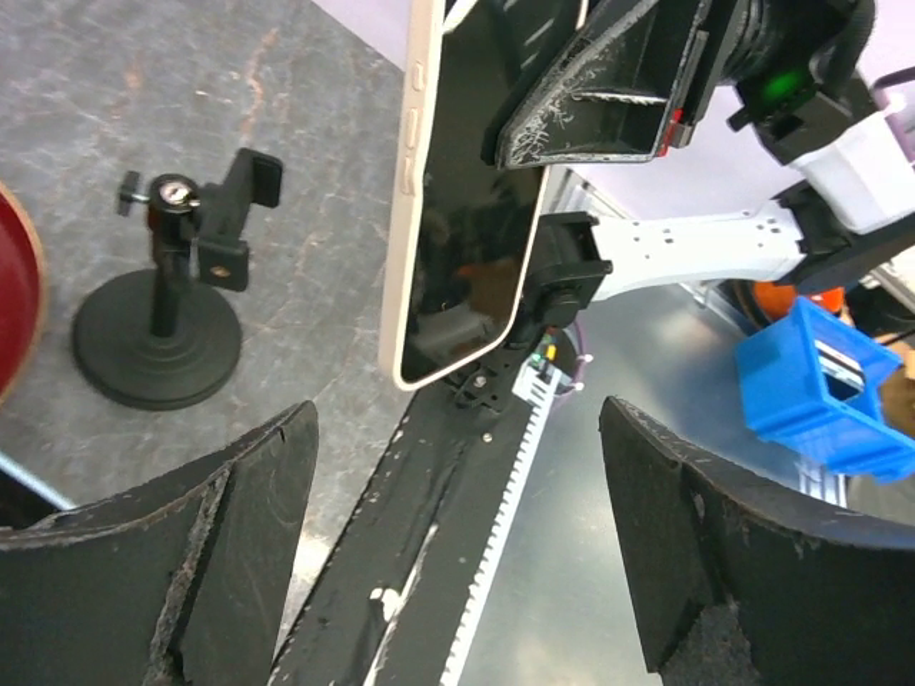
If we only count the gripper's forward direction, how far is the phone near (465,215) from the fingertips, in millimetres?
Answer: Estimated 76 mm.
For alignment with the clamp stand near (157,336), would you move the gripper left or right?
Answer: For the clamp stand, it's left.
